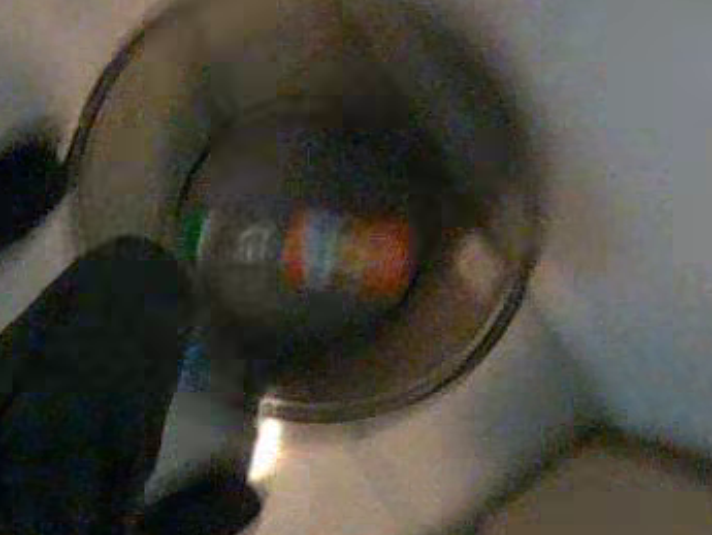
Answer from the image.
I wonder if the bottle at [308, 250] is further away from the camera than the point at [155, 418]. Answer: Yes
I wonder if the point at [110, 151] is further away from the camera than the point at [347, 500]. Answer: No
I wonder if the point at [393, 399] is further away from the camera than the point at [81, 502]. Answer: Yes
How long would a straight line from the bottle at [308, 250] to the point at [69, 277] be? Round it. Answer: ~54 centimetres
Estimate the distance from the camera to the point at [69, 277]. Round it. Answer: ~9 centimetres
Length of the straight line joining the point at [347, 500] and the point at [155, 418]? Round it. Answer: ~65 centimetres
